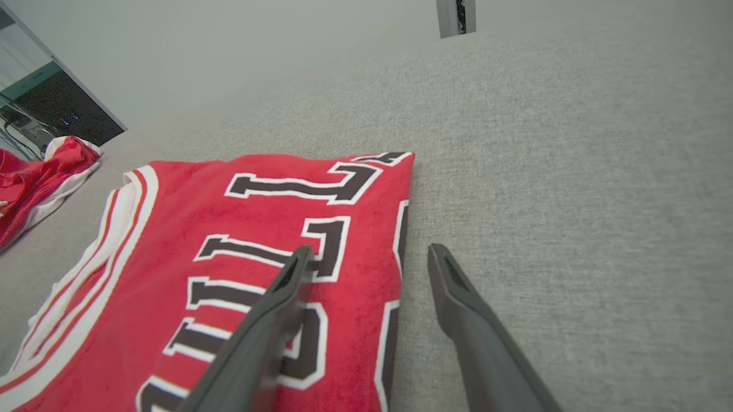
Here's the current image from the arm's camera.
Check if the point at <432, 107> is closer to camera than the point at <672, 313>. No.
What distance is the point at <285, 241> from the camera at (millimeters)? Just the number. 113
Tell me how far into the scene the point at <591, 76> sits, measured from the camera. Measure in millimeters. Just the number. 160
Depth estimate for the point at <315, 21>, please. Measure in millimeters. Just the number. 543
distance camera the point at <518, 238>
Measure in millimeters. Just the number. 111
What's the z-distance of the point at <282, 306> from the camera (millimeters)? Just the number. 76
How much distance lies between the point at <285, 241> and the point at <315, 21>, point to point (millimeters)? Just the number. 595
